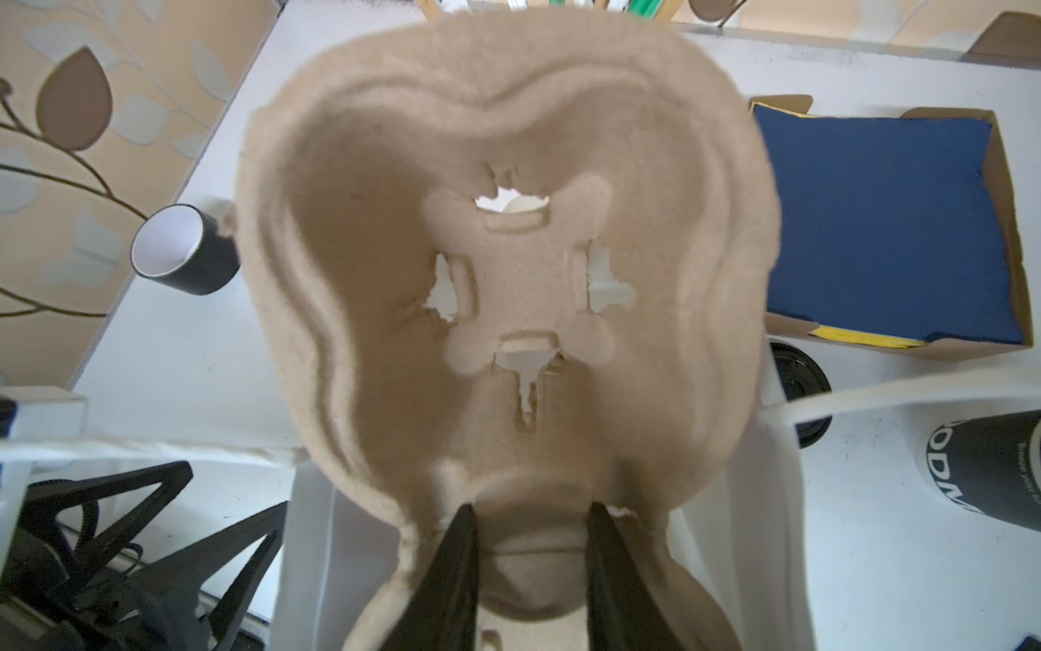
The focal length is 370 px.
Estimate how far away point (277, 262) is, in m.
0.064
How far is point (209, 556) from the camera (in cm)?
17.4
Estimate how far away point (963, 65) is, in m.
0.408
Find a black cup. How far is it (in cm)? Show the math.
Position in the image: (193, 254)
Edge pixels: (174, 287), (201, 211)
Size in pixels = √((201 − 174)² + (287 − 211)²) = 81 px
True size ≈ 8.5 cm
Depth = focal length × true size ÷ size in pixels = 370 × 8.5 ÷ 81 = 38.8 cm
